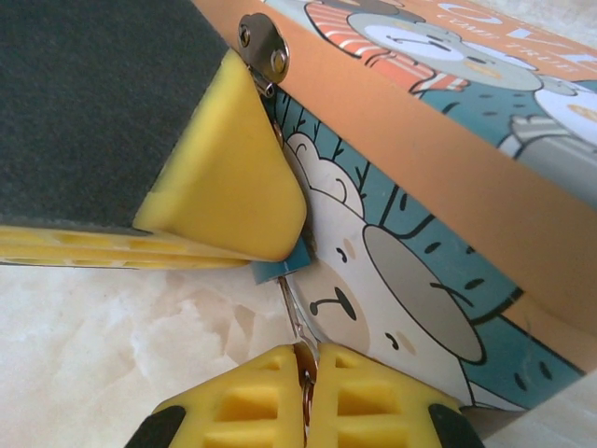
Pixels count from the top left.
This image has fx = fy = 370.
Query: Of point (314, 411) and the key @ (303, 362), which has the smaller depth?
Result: Point (314, 411).
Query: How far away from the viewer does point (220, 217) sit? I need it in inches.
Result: 2.5 inches.
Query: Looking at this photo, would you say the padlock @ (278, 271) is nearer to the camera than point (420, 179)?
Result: No.
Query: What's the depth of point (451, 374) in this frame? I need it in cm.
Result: 6.7 centimetres.
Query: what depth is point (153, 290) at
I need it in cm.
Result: 15.8 centimetres.
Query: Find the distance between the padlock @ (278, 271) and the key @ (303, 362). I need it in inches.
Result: 0.8 inches.
